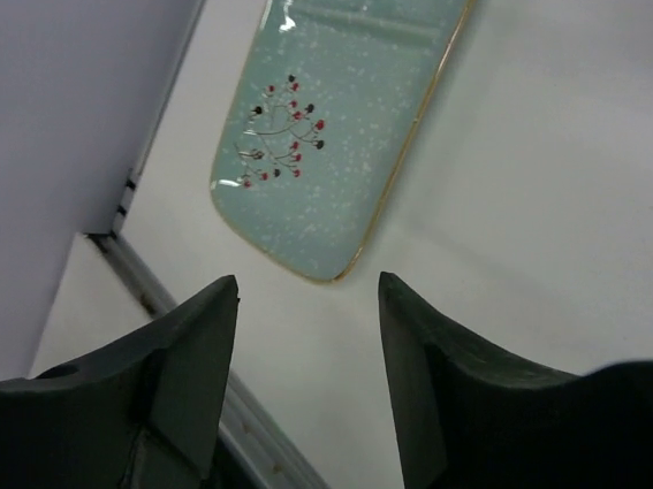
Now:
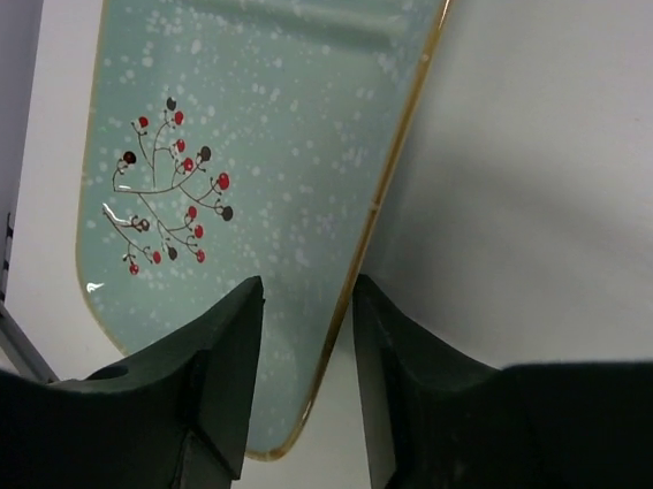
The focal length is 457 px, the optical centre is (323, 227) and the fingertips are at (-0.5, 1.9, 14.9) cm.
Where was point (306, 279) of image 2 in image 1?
[367, 178]
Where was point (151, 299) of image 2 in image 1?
[257, 203]
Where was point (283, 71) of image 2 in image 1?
[368, 59]
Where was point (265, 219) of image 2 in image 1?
[345, 145]
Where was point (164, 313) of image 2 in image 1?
[265, 211]
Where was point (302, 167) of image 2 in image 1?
[373, 113]
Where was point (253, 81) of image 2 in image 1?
[349, 64]
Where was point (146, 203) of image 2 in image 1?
[264, 140]
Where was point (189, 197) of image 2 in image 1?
[294, 136]
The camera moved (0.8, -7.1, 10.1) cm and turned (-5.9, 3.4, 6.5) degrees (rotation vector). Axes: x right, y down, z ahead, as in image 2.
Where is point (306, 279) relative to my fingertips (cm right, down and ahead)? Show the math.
In image 1: (367, 178)
Lens distortion: small
With the camera's turn undone = (367, 178) rotated by (5.9, -3.4, -6.5) degrees = (332, 127)
Parallax in y = 127 - 279 = -152 px
Pixels from centre = 127 - 227 = -100 px
Depth = (focal length × move down - pixels from centre × move ahead) / parallax = (457 × (-7.1) - (-100) × 10.1) / (-152) = (-3244.7 - (-1010)) / (-152) = -2234.7 / (-152) = 14.7 cm
Right of the camera = (x - centre x) × depth / focal length = (306 - 323) × 14.7 / 457 = -0.5 cm
Down from the camera = (y - centre y) × depth / focal length = (279 - 227) × 14.7 / 457 = 1.7 cm
Offset = (right, down, depth) - fingertips = (-0.5, 1.7, 14.7) - (-0.5, 1.9, 14.9) = (0.0, -0.2, -0.2) cm
Is that point where the fingertips would close? yes
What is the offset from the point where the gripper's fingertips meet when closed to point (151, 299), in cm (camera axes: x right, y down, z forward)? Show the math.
In image 1: (257, 203)
Lens distortion: small
With the camera's turn undone = (257, 203) rotated by (5.9, -3.4, -6.5) degrees = (223, 164)
Parallax in y = 164 - 299 = -135 px
Pixels from centre = 164 - 227 = -63 px
Depth = (focal length × move down - pixels from centre × move ahead) / parallax = (457 × (-7.1) - (-63) × 10.1) / (-135) = (-3244.7 - (-636.3)) / (-135) = -2608.4 / (-135) = 19.3 cm
Right of the camera = (x - centre x) × depth / focal length = (151 - 323) × 19.3 / 457 = -7.3 cm
Down from the camera = (y - centre y) × depth / focal length = (299 - 227) × 19.3 / 457 = 3.0 cm
Offset = (right, down, depth) - fingertips = (-7.3, 3.0, 19.3) - (-0.5, 1.9, 14.9) = (-6.8, 1.1, 4.4) cm
Is that point where the fingertips would close? no
